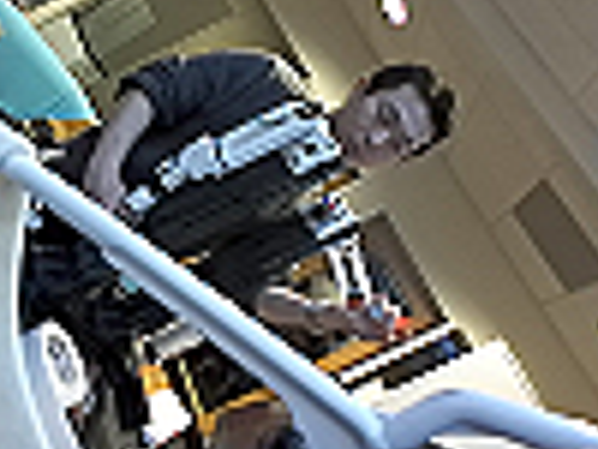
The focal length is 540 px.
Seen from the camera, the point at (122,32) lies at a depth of 398.7 centimetres.
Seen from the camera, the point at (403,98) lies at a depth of 105.8 centimetres.
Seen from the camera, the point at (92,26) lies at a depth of 397.8 centimetres.
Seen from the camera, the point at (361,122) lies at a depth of 106.3 centimetres.
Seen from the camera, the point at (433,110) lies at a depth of 107.3 centimetres.
